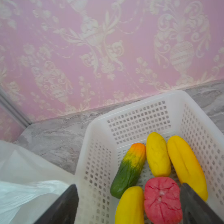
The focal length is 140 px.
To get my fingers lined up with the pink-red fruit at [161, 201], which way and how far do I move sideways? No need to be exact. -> 55 mm to the right.
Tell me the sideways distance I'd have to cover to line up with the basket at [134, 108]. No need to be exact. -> 22 mm to the right.
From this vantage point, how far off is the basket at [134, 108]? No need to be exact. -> 373 mm.
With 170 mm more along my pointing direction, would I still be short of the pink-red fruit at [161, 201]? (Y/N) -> N.
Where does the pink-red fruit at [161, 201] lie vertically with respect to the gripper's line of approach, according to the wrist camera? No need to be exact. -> 124 mm down.
